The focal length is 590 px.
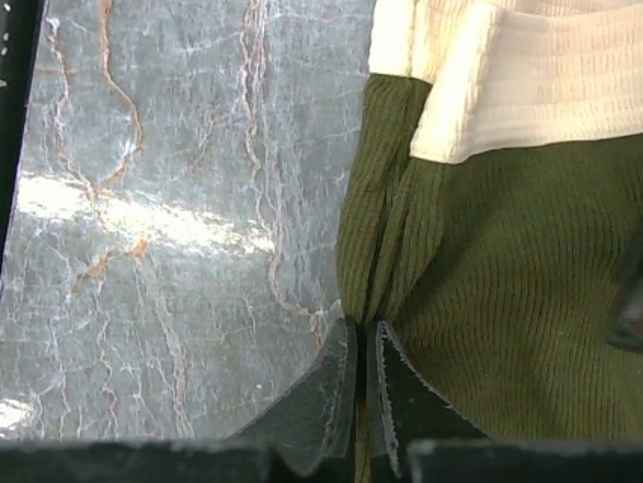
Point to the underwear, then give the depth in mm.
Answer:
(556,286), 181 mm

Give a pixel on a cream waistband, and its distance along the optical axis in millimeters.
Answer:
(556, 59), 172 millimeters

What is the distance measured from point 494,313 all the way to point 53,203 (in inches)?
5.58

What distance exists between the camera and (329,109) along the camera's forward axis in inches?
7.19

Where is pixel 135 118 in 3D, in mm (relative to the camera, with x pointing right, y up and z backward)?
(-56, 37, -184)

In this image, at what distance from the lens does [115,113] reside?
0.184 meters

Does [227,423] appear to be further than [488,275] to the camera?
Yes

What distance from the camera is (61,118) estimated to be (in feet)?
0.606

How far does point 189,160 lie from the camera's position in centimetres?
18.6

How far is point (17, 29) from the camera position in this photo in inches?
7.09

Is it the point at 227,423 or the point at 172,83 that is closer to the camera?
the point at 172,83

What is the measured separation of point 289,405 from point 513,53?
12.7 cm

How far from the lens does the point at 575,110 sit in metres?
0.175

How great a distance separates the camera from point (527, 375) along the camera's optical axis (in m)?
0.190

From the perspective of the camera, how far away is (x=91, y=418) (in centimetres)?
20.3

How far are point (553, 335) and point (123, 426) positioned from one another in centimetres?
14.7

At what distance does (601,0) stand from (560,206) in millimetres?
61

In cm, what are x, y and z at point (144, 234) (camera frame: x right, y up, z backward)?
(-5.5, 0.2, -19.1)
